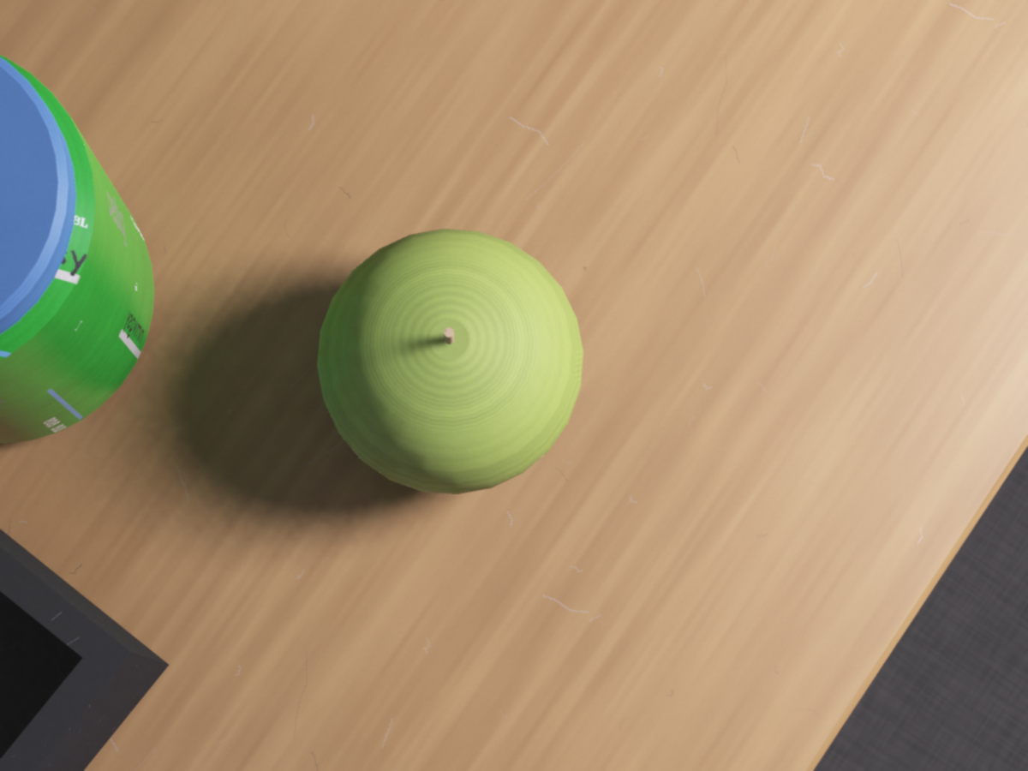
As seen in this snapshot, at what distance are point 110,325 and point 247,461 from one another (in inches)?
2.77

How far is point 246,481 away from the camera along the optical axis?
667 millimetres

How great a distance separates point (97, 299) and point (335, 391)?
0.070 metres

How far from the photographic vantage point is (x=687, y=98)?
0.687 m

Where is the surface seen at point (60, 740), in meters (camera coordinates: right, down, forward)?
(-0.112, 0.088, 0.583)

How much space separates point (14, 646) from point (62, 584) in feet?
0.103

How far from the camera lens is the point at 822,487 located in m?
0.670

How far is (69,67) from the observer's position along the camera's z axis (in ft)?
2.249

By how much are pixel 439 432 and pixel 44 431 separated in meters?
0.120

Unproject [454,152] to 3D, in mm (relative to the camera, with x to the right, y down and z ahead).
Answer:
(-17, -67, 683)

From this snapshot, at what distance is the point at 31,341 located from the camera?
1.840 ft

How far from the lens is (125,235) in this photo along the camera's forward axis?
617 millimetres

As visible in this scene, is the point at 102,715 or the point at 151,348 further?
the point at 151,348

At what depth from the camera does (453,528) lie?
666 millimetres

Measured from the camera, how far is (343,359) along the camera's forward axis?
61.8cm

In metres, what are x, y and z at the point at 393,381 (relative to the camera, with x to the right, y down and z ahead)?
(-0.031, -0.001, 0.609)

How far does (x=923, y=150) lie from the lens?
2.250 ft

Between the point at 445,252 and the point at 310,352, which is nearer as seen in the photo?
the point at 445,252

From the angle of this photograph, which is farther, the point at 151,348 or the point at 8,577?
the point at 151,348

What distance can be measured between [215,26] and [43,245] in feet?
0.539

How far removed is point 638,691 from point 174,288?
17.5cm
